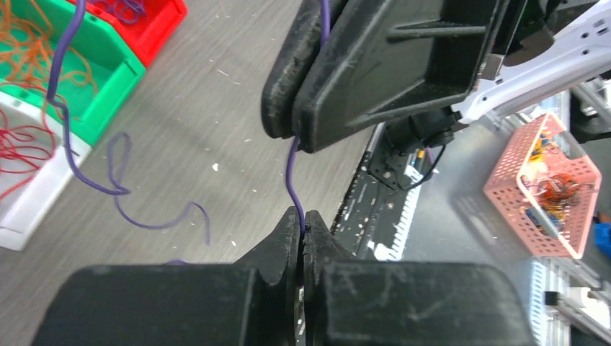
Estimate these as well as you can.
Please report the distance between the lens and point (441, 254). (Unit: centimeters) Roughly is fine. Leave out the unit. 56
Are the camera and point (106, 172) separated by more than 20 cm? yes
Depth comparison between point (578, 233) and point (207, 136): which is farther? point (578, 233)
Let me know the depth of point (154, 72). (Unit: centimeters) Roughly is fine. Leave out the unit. 43
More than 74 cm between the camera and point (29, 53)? no
